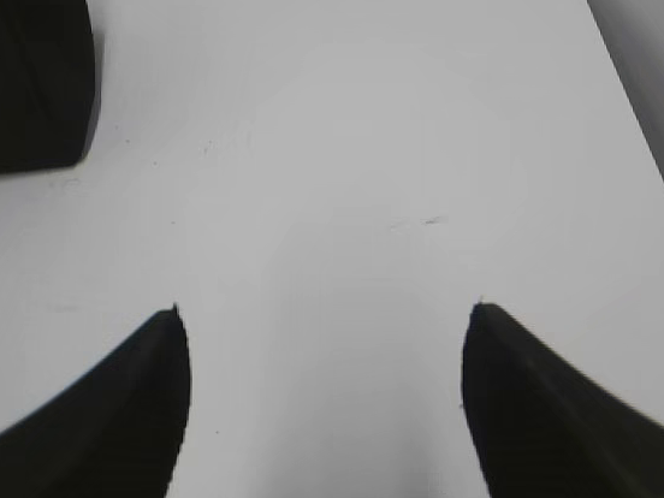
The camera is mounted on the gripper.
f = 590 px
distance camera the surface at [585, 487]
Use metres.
0.072 m.

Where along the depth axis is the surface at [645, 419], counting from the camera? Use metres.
I'd estimate 0.080 m.

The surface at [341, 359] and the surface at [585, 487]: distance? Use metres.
Roughly 0.269 m.

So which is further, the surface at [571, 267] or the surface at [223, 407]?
The more distant is the surface at [571, 267].

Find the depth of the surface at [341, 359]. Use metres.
The depth is 0.338 m.

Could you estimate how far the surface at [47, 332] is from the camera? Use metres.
Close to 0.341 m.

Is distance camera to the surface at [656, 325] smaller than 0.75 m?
Yes.

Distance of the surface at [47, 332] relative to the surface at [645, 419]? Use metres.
approx 0.332 m

